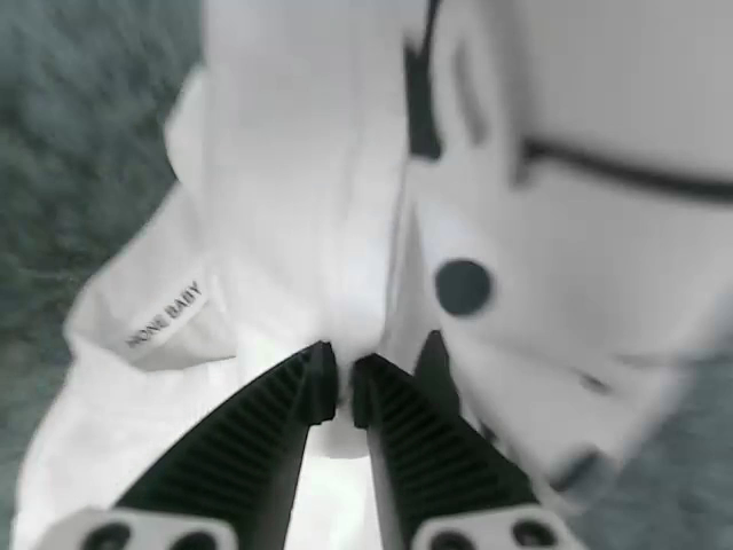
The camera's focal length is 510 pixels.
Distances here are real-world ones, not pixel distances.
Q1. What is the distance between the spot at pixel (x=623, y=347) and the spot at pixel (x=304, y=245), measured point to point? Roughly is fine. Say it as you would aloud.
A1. eleven centimetres

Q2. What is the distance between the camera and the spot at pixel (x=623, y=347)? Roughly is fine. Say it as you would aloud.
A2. seventeen centimetres

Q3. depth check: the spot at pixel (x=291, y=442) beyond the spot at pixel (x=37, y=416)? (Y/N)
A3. N

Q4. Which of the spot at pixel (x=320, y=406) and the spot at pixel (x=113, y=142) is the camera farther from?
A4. the spot at pixel (x=113, y=142)

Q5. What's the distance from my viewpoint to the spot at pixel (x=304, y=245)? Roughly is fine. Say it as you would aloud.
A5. fourteen centimetres

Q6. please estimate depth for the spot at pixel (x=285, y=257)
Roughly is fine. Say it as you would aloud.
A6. fourteen centimetres

